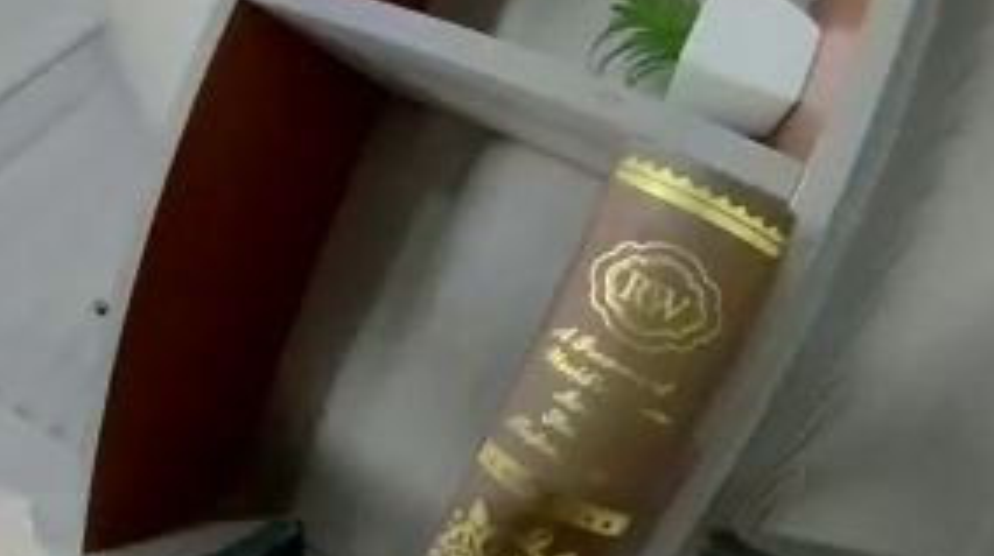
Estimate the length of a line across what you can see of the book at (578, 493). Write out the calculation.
Real size ≈ 4.7 cm
Opposite edges: (483, 445), (645, 528)
Size in pixels = √((645 - 483)² + (528 - 445)²) = 182 px
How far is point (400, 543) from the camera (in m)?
0.31
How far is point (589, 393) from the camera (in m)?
0.12
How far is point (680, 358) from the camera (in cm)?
11.6
